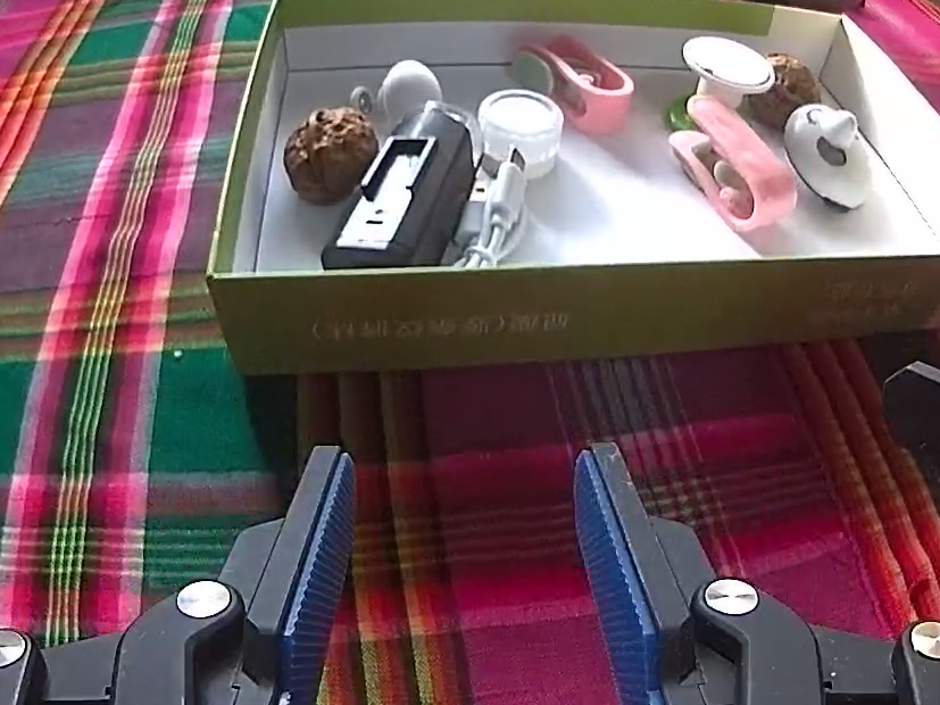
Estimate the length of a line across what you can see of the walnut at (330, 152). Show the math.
Physical size ≈ 3.0 cm
Endpoints: (294, 189), (366, 117)
Size in the image = √((366 - 294)² + (189 - 117)²) = 102 px
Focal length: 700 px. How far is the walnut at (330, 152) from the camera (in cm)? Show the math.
Depth = focal length · physical size / size in the image = 700 · 3.0 / 102 = 20.6 cm
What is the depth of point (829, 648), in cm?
6.9
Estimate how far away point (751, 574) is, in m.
0.139
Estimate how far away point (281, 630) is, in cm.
7.3
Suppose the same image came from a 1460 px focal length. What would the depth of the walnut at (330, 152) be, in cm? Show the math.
Depth = focal length · physical size / size in the image = 1460 · 3.0 / 102 = 42.9 cm
